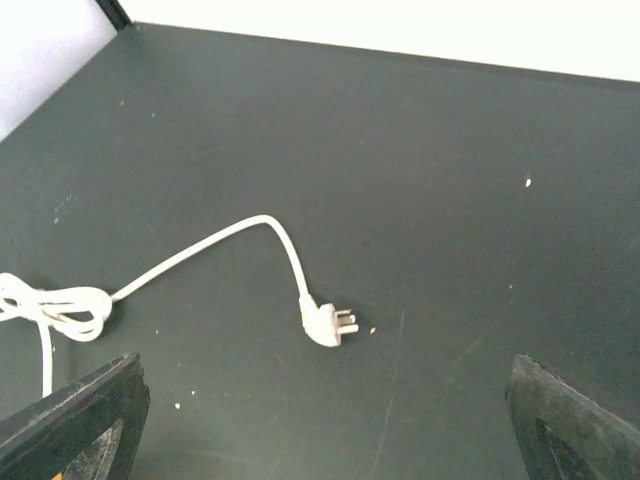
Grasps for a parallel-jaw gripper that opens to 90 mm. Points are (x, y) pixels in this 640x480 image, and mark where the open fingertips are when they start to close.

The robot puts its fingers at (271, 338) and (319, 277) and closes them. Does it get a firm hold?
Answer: No

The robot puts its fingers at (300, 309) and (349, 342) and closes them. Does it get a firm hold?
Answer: No

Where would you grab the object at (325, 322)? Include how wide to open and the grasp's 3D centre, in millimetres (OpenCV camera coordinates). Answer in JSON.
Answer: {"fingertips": [[303, 349], [336, 298]], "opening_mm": 53, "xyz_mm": [4, 72, 344]}

